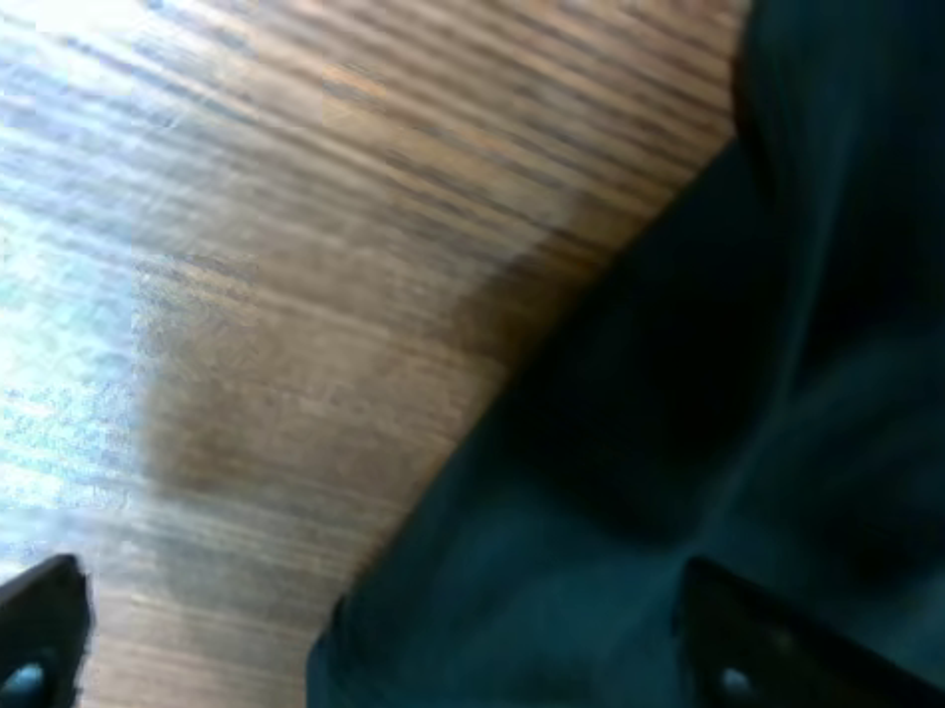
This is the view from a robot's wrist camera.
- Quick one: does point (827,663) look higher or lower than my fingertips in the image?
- lower
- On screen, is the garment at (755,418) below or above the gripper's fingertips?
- above
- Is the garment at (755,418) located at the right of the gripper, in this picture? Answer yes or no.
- yes
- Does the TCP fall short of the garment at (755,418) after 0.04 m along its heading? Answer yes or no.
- no
